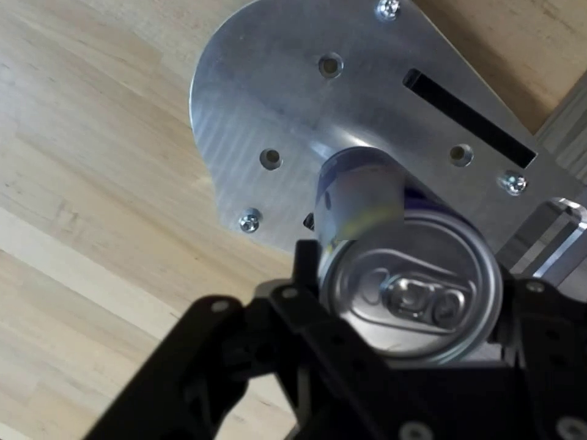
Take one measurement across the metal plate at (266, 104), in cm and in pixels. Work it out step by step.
Physical size ≈ 22.6 cm
Edges: (190, 106), (541, 149)
Size in pixels = √((541 - 190)² + (149 - 106)²) = 354 px
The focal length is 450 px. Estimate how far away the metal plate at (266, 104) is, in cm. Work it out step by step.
Depth = focal length · physical size / size in pixels = 450 · 22.6 / 354 = 28.7 cm
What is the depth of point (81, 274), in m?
0.361
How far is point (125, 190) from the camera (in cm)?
33.6
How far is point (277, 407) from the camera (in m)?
0.389
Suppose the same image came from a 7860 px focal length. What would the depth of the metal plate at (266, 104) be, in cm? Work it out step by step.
Depth = focal length · physical size / size in pixels = 7860 · 22.6 / 354 = 501.8 cm
